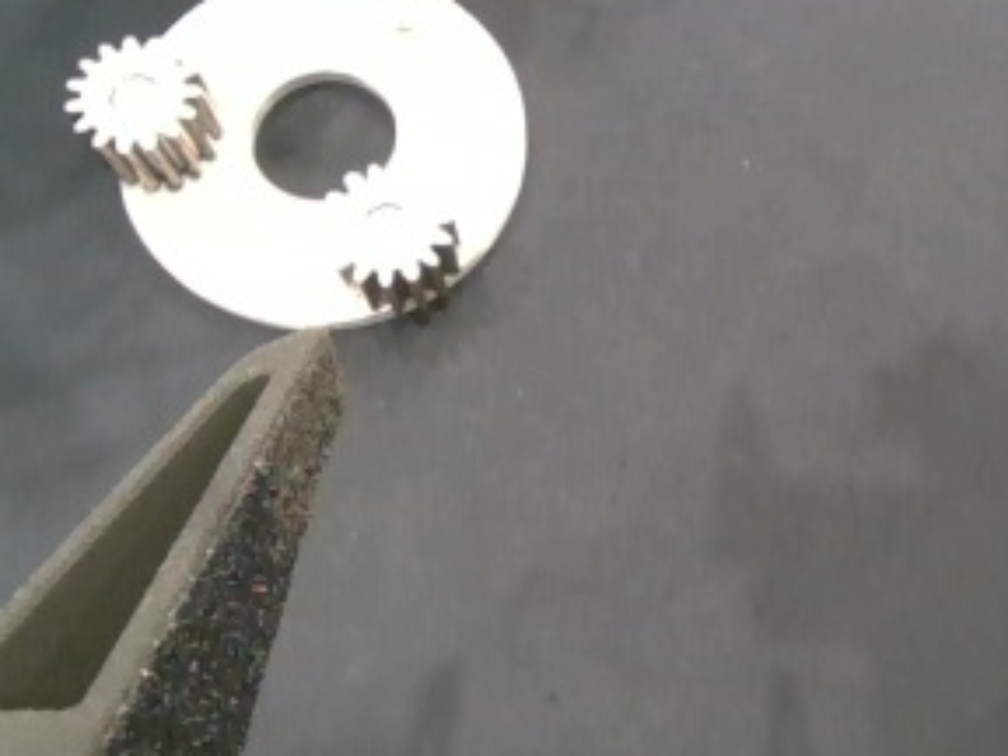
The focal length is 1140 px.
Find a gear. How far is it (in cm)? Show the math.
Pixel: (141, 103)
Edge pixels: (95, 57), (197, 167)
Size in pixels = √((197 - 95)² + (167 - 57)²) = 150 px
Real size ≈ 4.8 cm
Distance = focal length · real size / size in pixels = 1140 · 4.8 / 150 = 36.5 cm
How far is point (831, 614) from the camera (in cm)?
36.7
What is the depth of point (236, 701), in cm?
9.7
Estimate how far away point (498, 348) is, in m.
0.383
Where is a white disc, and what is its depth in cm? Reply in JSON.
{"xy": [302, 26], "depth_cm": 39.9}
